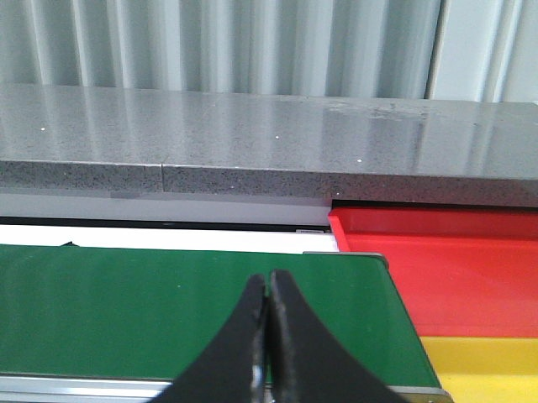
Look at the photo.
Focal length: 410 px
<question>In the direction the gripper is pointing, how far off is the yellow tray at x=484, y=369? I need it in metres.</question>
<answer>To be level with the yellow tray at x=484, y=369, the gripper must still advance 0.172 metres.</answer>
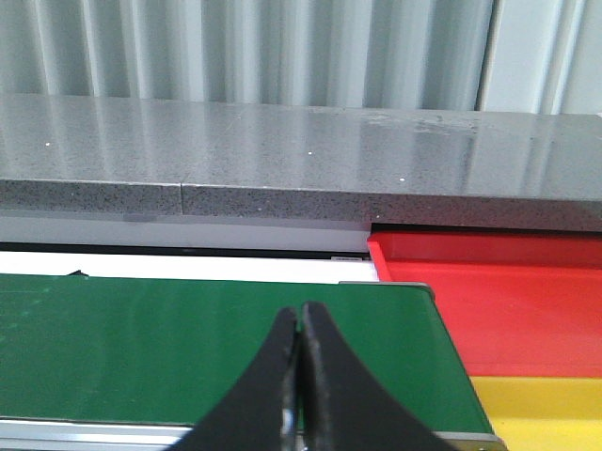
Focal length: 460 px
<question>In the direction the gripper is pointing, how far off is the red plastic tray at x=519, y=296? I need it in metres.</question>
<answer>To be level with the red plastic tray at x=519, y=296, the gripper must still advance 0.339 metres.</answer>
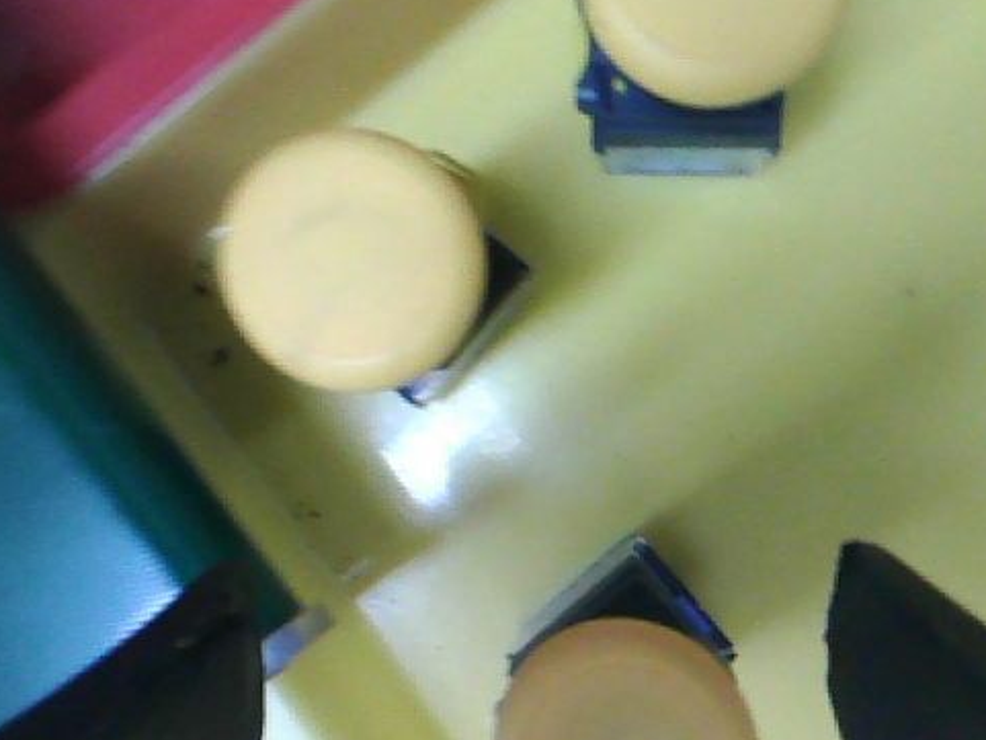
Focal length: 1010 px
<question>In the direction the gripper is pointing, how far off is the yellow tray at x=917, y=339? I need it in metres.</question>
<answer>To be level with the yellow tray at x=917, y=339, the gripper must still advance 0.105 metres.</answer>
